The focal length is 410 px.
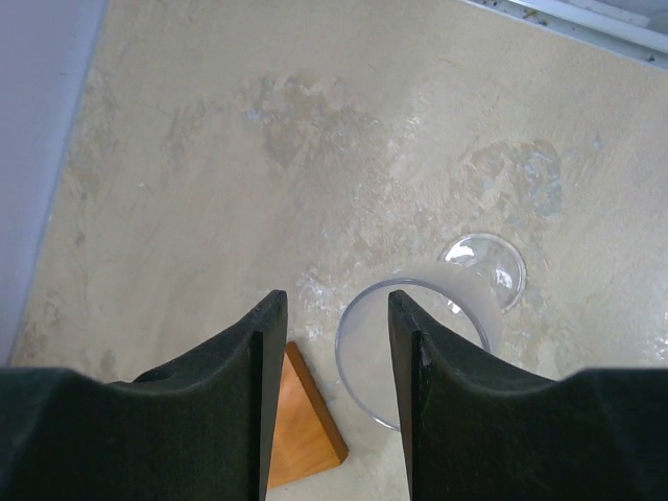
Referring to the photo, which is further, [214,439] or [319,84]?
[319,84]

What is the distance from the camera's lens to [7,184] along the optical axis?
524 millimetres

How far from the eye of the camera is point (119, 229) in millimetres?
498

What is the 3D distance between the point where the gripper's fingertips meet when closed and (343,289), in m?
0.23

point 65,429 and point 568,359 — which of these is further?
point 568,359

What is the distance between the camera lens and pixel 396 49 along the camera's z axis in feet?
1.11

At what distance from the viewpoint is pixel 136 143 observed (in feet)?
1.56

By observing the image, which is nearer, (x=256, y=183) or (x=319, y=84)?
(x=319, y=84)

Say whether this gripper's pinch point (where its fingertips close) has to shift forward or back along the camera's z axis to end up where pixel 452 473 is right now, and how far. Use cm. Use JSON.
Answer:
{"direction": "back", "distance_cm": 7.6}

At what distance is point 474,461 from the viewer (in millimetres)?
64

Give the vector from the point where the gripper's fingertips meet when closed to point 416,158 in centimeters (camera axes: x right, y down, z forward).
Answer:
(6.4, -9.7, 18.9)

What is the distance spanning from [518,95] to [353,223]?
6.47 inches

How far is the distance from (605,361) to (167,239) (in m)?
0.43

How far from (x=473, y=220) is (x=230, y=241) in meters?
0.24

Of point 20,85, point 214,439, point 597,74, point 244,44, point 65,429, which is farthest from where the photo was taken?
point 20,85

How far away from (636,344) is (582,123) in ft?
0.52

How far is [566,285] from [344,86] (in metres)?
0.24

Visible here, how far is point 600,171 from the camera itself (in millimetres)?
284

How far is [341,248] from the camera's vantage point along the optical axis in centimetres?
37.3

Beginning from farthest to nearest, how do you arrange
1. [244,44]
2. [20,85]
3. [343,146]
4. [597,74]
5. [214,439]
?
[20,85] > [244,44] > [343,146] > [597,74] > [214,439]

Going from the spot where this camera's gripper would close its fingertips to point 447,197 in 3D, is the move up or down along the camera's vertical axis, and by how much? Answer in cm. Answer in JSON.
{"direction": "up", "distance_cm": 6.3}

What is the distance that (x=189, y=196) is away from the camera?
446mm

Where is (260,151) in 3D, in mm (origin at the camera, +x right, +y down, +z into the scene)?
(-79, -102, 402)

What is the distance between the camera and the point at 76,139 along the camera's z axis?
52.0cm

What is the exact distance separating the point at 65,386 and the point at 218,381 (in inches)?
1.43

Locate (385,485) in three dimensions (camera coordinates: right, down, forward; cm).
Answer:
(4.1, 21.1, 37.3)

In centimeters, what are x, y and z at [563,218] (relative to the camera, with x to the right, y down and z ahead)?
(16.2, -2.7, 29.6)
